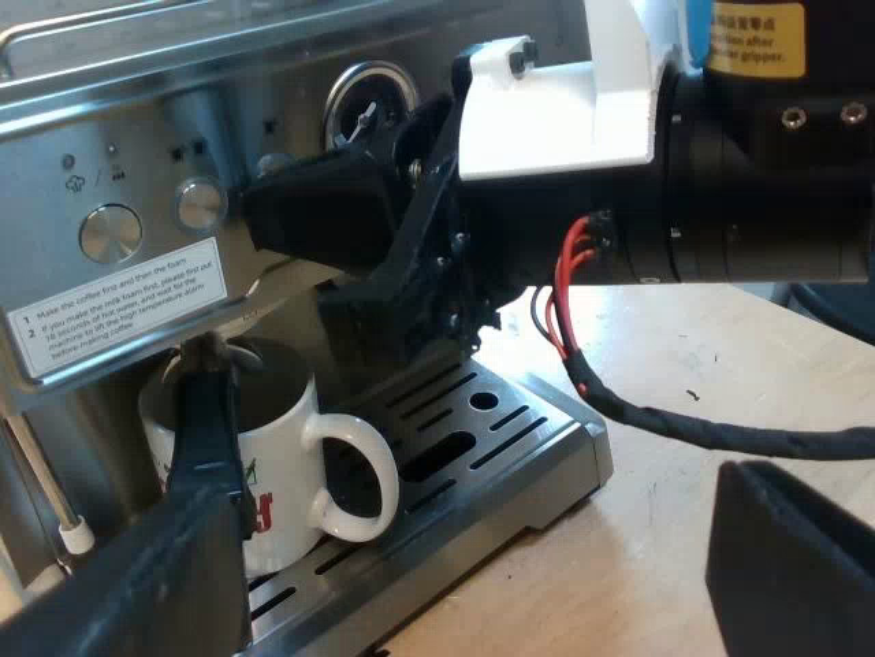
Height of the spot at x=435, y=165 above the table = 0.306 metres.
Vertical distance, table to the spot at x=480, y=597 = 0.000 metres.
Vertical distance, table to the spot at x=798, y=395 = 0.000 metres.
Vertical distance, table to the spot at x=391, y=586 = 0.049 metres.
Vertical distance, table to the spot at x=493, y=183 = 0.304 metres.
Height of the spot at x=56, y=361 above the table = 0.234 metres.
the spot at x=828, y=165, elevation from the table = 0.318 metres.
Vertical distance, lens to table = 0.393 metres.
